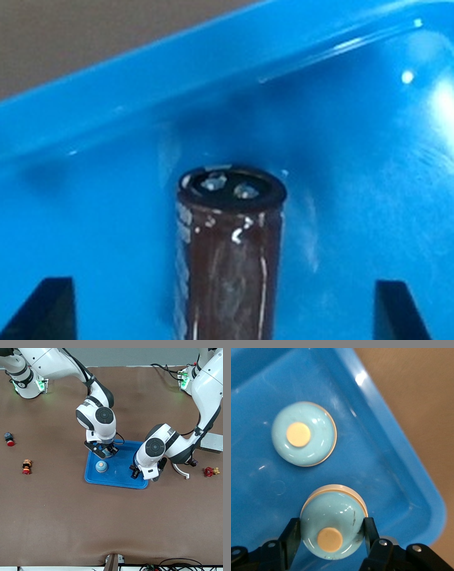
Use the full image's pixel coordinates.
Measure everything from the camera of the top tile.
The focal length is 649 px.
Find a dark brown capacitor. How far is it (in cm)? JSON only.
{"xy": [226, 282], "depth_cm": 16.5}
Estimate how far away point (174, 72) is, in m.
0.15
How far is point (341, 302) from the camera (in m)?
0.20
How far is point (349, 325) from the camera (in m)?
0.20
